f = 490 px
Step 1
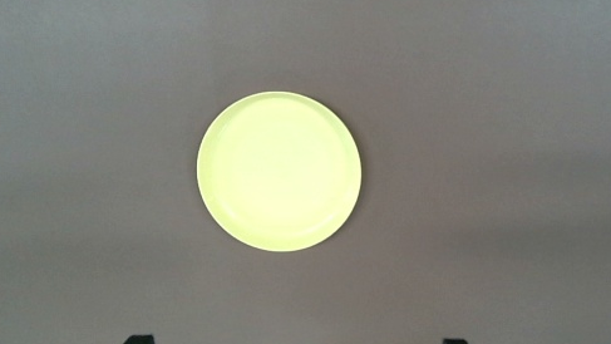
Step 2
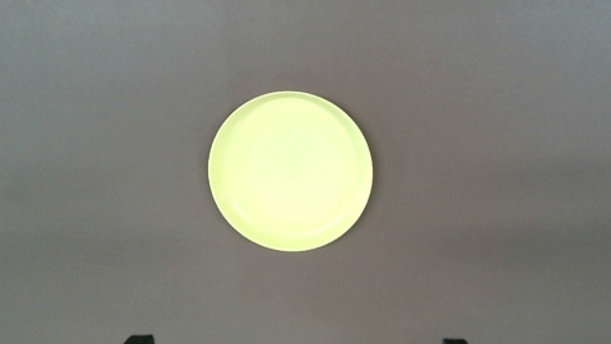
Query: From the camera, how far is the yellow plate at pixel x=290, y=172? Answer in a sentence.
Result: The yellow plate at pixel x=290, y=172 has a depth from the camera of 56.2 cm.
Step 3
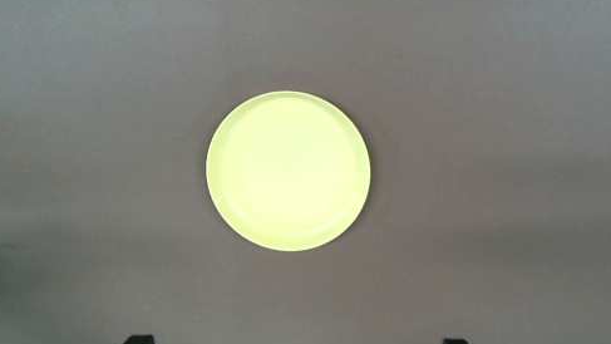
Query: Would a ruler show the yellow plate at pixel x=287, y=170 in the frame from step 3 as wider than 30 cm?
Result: no
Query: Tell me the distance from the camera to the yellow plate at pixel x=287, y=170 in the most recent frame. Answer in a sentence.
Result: The scene depth at the yellow plate at pixel x=287, y=170 in the most recent frame is 56.2 cm.
